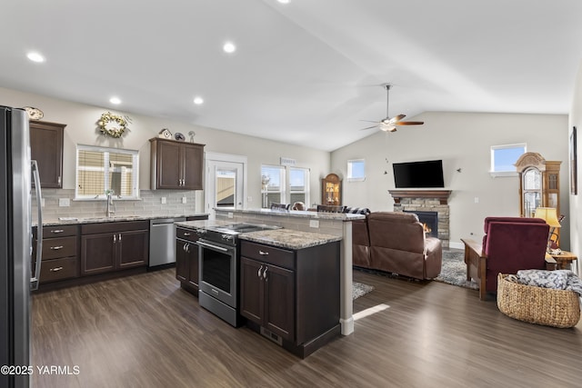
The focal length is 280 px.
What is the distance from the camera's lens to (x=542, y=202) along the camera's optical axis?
496cm

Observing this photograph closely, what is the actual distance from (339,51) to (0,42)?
4051 mm

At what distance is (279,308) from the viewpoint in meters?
2.33

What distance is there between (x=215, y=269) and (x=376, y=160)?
21.1 feet

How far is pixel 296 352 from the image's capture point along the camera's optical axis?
229 cm

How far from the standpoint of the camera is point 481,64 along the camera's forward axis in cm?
366

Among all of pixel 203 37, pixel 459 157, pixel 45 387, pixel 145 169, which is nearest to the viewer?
pixel 45 387

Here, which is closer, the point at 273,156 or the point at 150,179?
the point at 150,179

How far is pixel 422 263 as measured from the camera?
4.00 metres

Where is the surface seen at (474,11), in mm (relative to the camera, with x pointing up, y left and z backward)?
(1665, -1669, -2541)

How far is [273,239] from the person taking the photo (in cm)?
247

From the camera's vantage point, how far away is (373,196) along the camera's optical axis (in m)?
8.26

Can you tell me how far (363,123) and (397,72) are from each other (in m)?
2.75

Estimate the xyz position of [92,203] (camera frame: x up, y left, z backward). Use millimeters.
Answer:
(-167, 3308, -4645)

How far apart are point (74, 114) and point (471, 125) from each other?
26.1 feet

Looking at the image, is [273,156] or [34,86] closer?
[34,86]

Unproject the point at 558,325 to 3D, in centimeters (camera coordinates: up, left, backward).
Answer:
(-127, -257, -268)

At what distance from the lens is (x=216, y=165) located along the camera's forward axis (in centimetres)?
626

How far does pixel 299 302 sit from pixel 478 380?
1349mm

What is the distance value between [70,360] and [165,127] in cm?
420

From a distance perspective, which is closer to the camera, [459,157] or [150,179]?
[150,179]

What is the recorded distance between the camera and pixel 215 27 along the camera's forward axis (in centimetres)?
327

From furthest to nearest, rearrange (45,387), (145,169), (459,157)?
(459,157) → (145,169) → (45,387)
